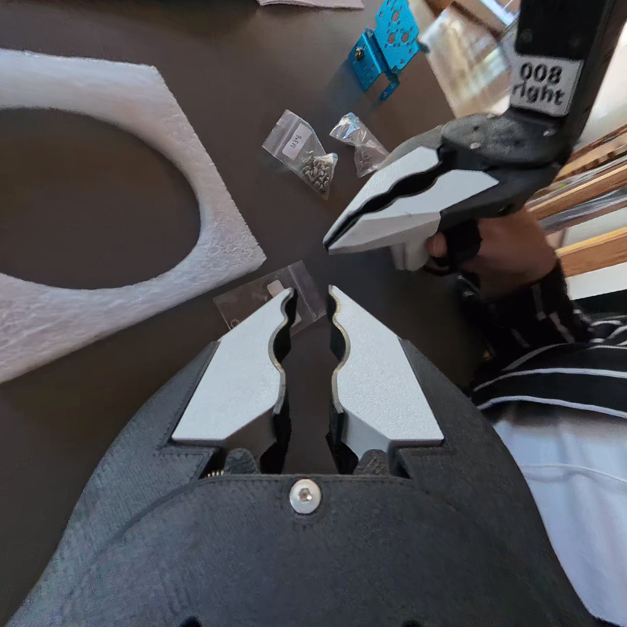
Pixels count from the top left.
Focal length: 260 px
Is pixel (x=493, y=259) more distant from the camera than 9 centimetres? Yes.
What's the depth of pixel (x=19, y=534) in this frame? Roughly is fine. Don't use digits. Nine centimetres.
Report the depth value at pixel (x=326, y=533). Roughly is fine. Don't use digits. Five centimetres.
